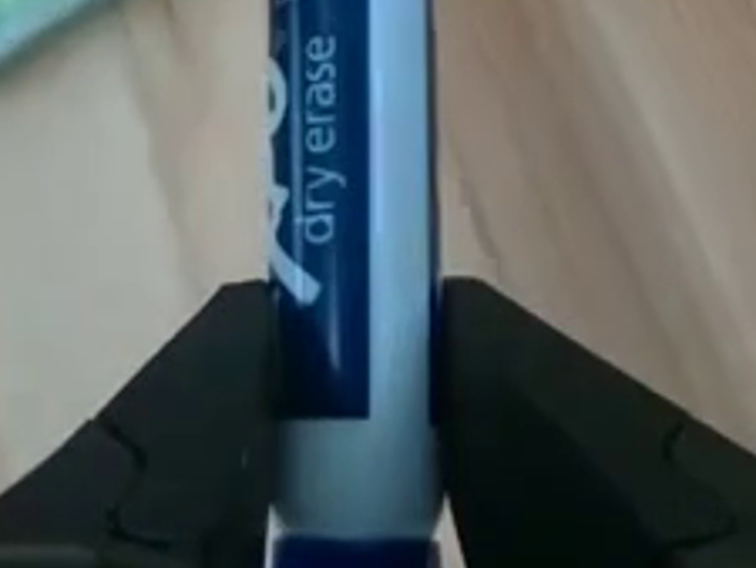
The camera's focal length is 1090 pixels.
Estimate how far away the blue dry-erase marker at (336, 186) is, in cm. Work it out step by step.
Real size: about 1.6 cm
Endpoints: (270, 186), (435, 186)
Size in the image = 435 - 270 = 165 px
Depth = focal length * real size / size in the image = 1090 * 1.6 / 165 = 10.6 cm
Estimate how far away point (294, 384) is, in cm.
9.8
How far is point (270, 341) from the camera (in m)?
0.09
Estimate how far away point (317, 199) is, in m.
0.10
